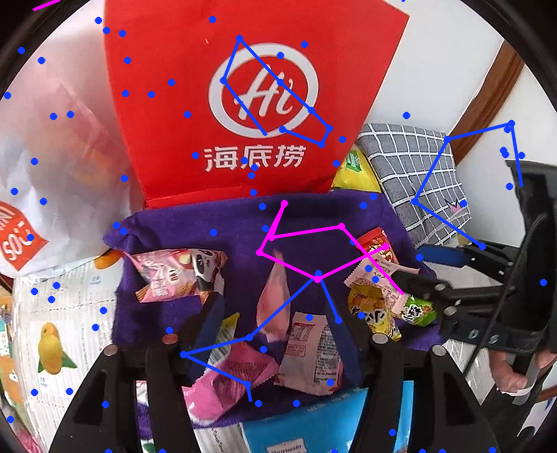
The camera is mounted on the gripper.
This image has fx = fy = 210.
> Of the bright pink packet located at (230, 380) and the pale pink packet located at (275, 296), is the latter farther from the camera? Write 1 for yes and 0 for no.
1
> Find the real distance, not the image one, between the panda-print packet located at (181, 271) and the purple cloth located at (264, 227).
Just about 12.2 cm.
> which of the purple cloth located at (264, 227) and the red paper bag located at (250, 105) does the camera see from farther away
The purple cloth is deeper.
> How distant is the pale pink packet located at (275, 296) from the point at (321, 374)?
Straight line: 8.1 cm.
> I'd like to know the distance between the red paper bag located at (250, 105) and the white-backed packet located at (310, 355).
Around 20.4 cm.
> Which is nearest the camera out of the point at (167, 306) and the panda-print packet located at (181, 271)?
The panda-print packet located at (181, 271) is closer to the camera.
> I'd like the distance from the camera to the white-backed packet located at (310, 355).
Maybe 15.8 cm.
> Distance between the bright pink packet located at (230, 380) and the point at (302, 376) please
Estimated: 6.3 cm.
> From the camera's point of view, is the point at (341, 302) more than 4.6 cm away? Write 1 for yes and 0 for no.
1
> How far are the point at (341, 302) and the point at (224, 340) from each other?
7.3 cm or so.
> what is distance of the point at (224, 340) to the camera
11.9 cm or so.
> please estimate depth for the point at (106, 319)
About 16.0 cm.
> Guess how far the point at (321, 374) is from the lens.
Around 14.4 cm.
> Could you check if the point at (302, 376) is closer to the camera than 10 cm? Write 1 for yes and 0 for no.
0
